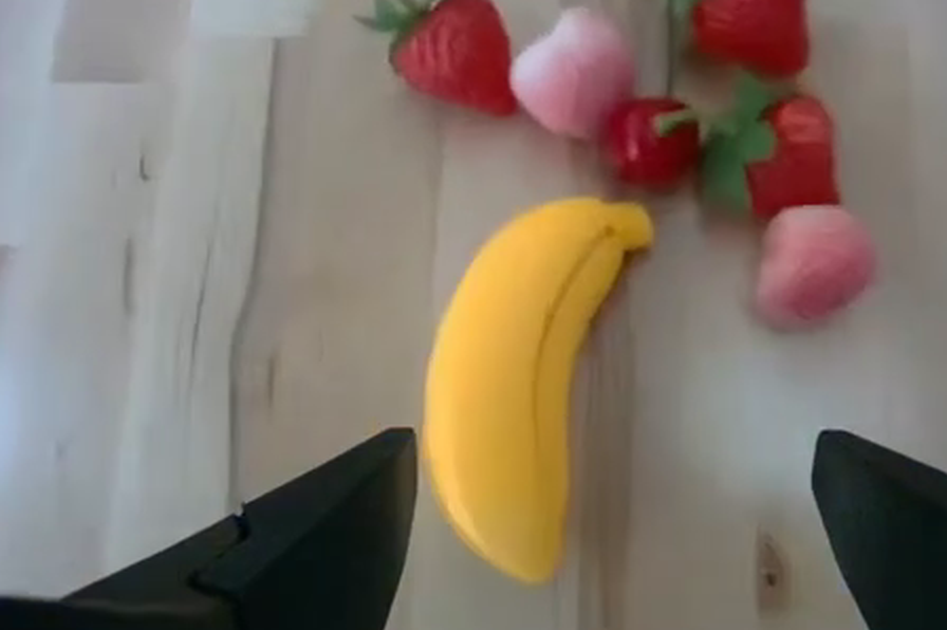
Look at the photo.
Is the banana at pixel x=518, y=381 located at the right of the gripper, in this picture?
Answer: no
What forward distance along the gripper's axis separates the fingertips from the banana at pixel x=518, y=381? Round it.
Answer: 2 inches
